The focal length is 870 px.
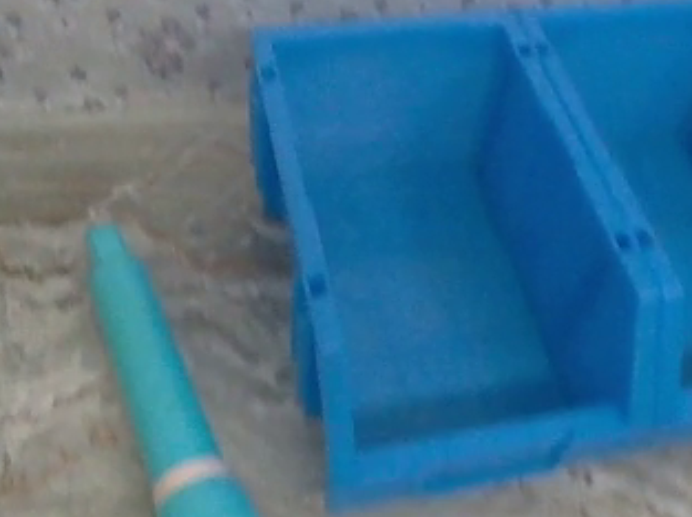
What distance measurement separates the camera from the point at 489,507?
431mm

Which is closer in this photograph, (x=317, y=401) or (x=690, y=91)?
(x=317, y=401)

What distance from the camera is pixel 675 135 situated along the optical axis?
1.906 feet

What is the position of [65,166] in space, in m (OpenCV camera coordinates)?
(-0.176, -0.058, 0.550)

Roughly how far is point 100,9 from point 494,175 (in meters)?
0.267

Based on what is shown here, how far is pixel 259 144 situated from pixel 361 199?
0.087 metres

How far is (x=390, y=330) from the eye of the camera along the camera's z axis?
0.485 m

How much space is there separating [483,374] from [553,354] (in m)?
0.040

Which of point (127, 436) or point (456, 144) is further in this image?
point (456, 144)

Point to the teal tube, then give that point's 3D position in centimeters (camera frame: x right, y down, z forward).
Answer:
(177, 445), at (-7.6, 8.5, 40.3)

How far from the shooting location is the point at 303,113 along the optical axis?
1.666ft

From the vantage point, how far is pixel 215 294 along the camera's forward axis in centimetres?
49.7

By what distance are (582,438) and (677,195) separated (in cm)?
23.1

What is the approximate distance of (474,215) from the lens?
0.536 meters

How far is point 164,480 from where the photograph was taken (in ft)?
1.292

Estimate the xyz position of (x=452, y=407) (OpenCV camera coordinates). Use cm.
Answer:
(5.6, 7.8, 45.9)

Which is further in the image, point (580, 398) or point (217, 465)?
point (580, 398)

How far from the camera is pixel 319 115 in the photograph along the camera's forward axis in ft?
1.679
